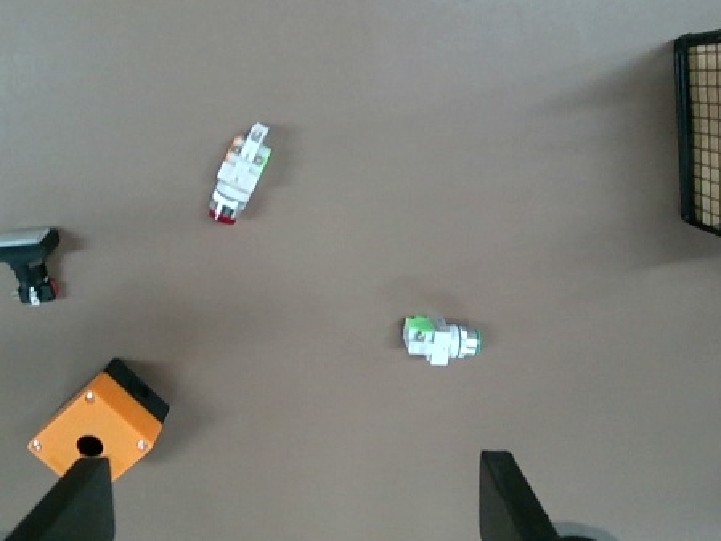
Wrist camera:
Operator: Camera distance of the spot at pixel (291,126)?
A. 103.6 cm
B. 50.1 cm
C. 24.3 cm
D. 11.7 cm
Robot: B
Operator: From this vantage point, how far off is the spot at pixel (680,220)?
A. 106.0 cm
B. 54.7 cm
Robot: B
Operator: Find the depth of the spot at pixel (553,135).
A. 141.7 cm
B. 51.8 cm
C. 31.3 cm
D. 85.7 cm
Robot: B
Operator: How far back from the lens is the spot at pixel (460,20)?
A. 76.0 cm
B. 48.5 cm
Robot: B
